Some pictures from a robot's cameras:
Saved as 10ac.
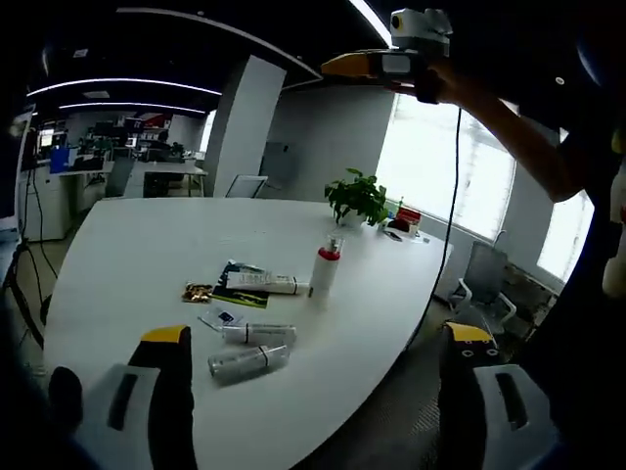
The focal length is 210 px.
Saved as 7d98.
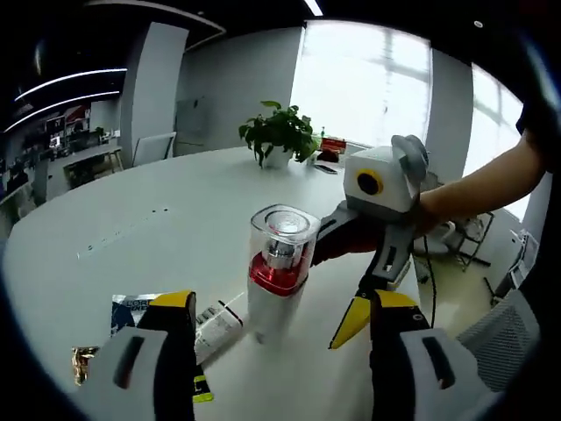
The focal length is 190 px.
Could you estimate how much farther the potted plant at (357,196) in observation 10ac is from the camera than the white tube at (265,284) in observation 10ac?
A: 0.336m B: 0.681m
B: 0.681m
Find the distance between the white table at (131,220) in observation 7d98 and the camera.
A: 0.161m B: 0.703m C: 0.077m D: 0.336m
D: 0.336m
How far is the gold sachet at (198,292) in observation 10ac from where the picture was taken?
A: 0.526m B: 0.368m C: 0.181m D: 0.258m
B: 0.368m
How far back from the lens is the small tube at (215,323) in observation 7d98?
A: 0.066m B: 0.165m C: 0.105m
B: 0.165m
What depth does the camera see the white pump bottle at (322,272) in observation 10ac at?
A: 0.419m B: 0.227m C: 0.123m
A: 0.419m
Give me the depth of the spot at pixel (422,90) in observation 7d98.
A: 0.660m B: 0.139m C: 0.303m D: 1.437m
D: 1.437m
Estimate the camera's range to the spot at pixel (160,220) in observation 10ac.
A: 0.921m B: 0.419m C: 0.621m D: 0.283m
C: 0.621m
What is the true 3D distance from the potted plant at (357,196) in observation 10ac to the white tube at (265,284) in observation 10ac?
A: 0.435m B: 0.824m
B: 0.824m
